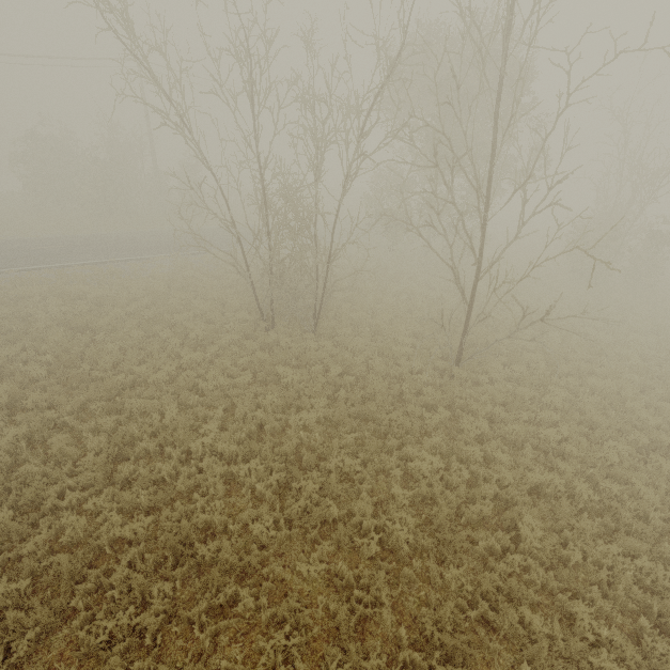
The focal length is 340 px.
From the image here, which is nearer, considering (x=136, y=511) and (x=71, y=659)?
(x=71, y=659)

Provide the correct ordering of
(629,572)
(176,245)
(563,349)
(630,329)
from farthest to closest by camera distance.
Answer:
(176,245) → (630,329) → (563,349) → (629,572)

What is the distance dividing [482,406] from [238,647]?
864 centimetres

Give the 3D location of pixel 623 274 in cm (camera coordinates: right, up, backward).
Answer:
(1883, 396, -2234)

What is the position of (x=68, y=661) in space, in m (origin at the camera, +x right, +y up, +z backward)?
(-4.14, -5.09, -5.32)

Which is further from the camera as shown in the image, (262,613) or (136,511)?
(136,511)

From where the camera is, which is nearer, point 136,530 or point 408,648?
point 408,648

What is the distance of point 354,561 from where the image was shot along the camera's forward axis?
6.88 m

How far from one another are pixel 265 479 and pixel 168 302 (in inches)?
452

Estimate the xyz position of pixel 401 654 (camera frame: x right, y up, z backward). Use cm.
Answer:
(104, -502, -537)

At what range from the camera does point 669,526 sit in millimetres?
7648

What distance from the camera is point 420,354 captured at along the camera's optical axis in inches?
516

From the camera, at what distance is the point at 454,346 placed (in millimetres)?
14211

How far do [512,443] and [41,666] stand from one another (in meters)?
10.8

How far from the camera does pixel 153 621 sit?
5626 millimetres

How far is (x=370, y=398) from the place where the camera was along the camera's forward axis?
10.4m

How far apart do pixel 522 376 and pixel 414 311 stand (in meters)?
5.65

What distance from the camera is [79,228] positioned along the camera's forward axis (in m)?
26.4

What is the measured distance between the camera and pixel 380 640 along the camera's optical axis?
5799 millimetres

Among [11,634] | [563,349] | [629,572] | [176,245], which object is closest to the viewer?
[11,634]

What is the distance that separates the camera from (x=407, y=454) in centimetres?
913
